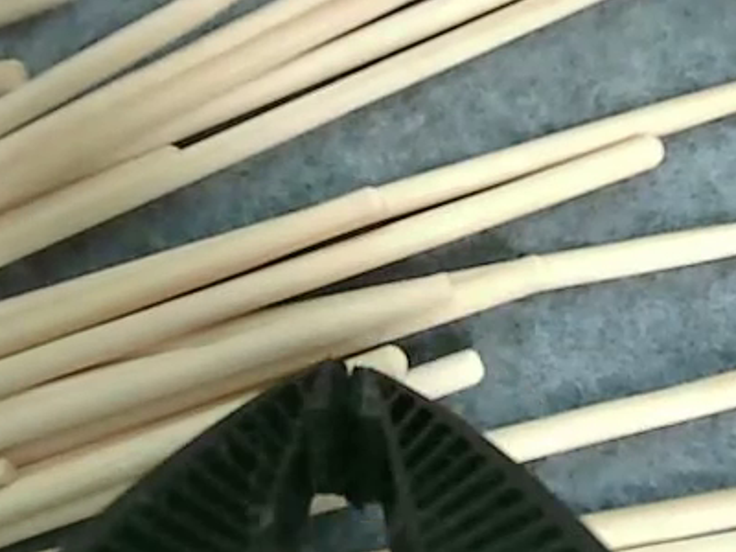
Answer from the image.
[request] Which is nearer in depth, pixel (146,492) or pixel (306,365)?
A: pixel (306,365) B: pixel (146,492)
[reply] B
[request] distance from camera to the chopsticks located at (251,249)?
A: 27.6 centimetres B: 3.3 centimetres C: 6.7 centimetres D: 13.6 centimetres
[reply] D
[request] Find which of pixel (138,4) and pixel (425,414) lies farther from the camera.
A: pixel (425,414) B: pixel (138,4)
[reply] B
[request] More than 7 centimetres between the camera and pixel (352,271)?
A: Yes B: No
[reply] A
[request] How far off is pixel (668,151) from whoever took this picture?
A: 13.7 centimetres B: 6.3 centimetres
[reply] A
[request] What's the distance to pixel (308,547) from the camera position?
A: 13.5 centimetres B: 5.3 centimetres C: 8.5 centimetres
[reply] A
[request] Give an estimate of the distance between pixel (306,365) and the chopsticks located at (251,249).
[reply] 2.1 centimetres
